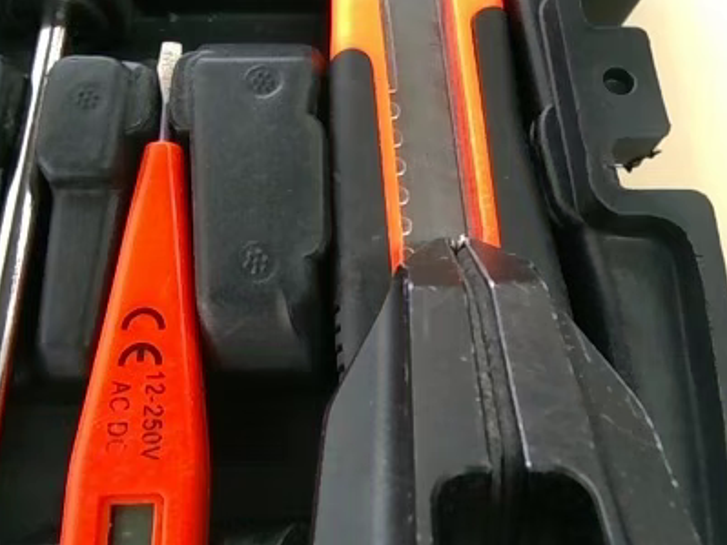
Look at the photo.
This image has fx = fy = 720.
From where this photo was taken, how far away is point (46, 243)?
Answer:
10.8 centimeters
How far off is the orange tester from whoever took this picture? (Use none if it's out of view.)
Answer:
9.4 centimeters
Do you have the utility knife in sight? Write 1 for yes and 0 for no.
Answer:
1
What's the camera depth reading for point (410, 110)?
Answer:
10.9 centimeters
